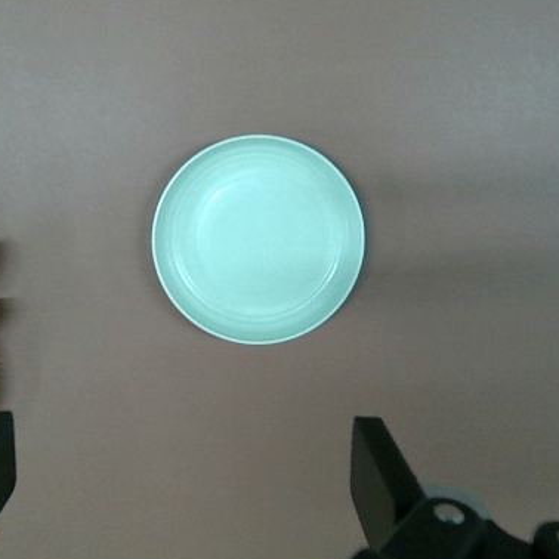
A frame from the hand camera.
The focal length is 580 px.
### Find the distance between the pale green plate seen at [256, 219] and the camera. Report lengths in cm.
55.4 centimetres

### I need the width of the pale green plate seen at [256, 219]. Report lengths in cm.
19.8 centimetres

